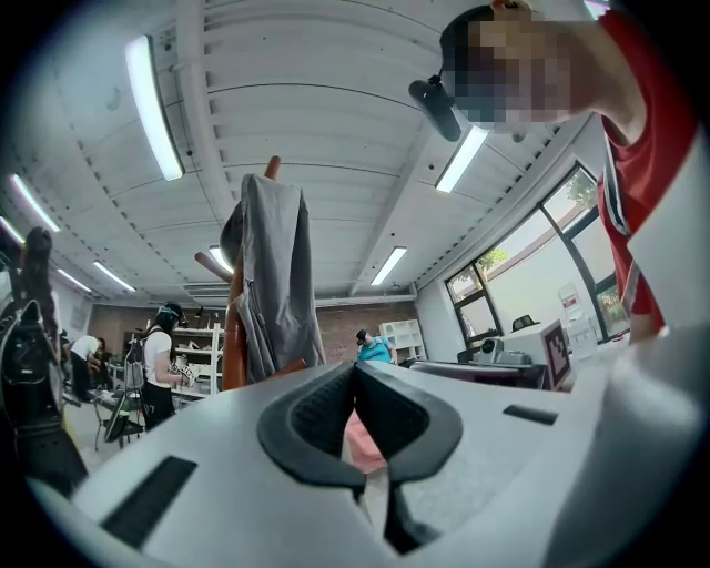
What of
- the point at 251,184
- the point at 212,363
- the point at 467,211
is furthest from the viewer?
the point at 212,363

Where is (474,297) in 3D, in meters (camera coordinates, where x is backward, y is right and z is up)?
(-2.938, 2.426, -0.302)

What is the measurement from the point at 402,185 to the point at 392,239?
1049 millimetres

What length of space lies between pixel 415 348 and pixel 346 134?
4.249 metres

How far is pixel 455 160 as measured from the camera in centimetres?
111.9

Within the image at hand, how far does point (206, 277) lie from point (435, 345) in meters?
5.226

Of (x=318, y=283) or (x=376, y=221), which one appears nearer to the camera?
(x=376, y=221)

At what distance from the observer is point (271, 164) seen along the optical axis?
377mm

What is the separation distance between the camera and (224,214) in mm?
1515

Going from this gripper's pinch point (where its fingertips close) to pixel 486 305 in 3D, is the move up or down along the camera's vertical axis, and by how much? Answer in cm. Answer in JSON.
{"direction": "down", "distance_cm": 38.2}

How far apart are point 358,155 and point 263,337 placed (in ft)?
5.731

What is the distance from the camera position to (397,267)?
3.434 meters

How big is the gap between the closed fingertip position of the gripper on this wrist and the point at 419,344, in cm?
426.0

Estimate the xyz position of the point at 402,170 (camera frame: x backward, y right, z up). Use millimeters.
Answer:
(-1534, 511, 1191)

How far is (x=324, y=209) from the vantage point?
189.7cm

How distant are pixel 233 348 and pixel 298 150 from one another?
1.699m

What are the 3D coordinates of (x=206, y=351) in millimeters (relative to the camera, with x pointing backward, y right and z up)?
(-2429, -2769, -1291)

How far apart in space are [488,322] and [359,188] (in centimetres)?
324.7

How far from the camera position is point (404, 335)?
3810 millimetres

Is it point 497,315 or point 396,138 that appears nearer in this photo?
point 396,138

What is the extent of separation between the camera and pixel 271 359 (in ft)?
0.680

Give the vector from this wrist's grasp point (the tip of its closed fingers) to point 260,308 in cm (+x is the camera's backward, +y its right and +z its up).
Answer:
(-10.5, -13.9, 1.7)

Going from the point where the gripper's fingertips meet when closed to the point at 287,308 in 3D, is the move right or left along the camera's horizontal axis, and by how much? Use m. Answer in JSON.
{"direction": "left", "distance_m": 0.106}

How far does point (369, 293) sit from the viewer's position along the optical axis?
401.6cm

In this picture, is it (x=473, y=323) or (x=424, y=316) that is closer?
(x=473, y=323)

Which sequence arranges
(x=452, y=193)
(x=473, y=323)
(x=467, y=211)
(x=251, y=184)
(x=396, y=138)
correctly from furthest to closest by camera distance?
(x=473, y=323) → (x=467, y=211) → (x=452, y=193) → (x=396, y=138) → (x=251, y=184)

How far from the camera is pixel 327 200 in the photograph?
179.5 centimetres
